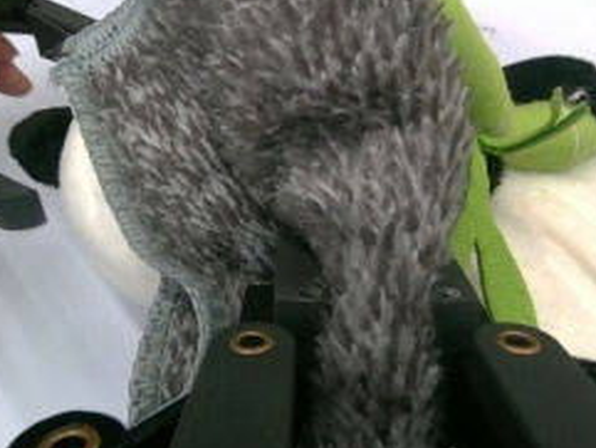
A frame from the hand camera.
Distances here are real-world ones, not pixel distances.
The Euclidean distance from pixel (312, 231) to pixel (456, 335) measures 1.1 inches.
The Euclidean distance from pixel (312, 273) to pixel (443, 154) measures 1.1 inches.
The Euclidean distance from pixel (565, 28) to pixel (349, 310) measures 9.4 inches.
